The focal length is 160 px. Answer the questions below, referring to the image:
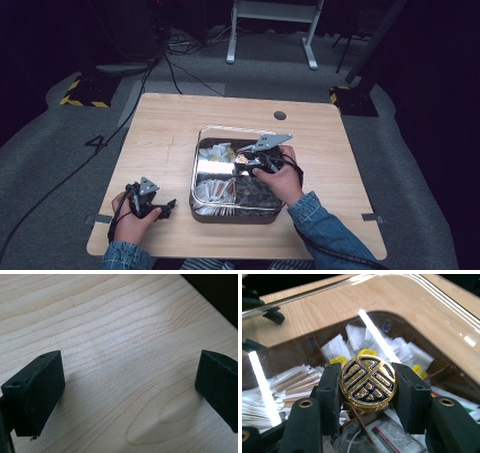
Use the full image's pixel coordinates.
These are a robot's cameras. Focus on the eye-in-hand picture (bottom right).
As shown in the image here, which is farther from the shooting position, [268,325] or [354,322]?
[268,325]

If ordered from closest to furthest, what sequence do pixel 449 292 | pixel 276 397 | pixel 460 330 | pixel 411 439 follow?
pixel 411 439 → pixel 276 397 → pixel 460 330 → pixel 449 292

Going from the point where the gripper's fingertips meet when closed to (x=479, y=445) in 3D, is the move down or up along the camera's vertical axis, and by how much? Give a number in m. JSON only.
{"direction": "down", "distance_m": 0.017}

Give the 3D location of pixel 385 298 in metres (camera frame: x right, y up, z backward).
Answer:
(0.055, 0.149, -0.376)

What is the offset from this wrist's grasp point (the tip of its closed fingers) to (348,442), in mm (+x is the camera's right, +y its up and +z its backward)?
(-14, -64, -31)

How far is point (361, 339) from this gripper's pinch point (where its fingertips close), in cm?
12.9

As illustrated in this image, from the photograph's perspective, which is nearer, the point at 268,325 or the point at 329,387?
the point at 329,387

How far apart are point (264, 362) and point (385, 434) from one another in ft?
0.564

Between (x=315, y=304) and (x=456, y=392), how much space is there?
1.045ft

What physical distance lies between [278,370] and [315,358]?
0.054m

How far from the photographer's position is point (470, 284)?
4.387 feet

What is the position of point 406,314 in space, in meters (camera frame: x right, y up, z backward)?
(0.095, 0.102, -0.345)

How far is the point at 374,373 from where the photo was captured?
0.315ft

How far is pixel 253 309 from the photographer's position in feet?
0.886

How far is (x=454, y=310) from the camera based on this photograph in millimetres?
358

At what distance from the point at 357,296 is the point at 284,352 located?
0.787ft

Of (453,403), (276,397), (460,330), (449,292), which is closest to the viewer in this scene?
(453,403)

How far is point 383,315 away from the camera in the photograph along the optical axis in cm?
24.9

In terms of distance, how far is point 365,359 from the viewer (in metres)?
0.104

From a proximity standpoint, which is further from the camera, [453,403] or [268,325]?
[268,325]

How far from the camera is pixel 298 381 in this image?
7.80 inches

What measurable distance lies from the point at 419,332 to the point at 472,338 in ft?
0.505

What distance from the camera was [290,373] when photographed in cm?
20.6

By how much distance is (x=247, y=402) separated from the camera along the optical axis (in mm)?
175

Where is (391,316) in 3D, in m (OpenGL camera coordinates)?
(0.045, 0.070, -0.247)

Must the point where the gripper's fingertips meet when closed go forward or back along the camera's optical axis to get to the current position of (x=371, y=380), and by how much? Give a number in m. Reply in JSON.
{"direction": "back", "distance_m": 0.019}

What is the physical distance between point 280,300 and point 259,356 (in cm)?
22.6
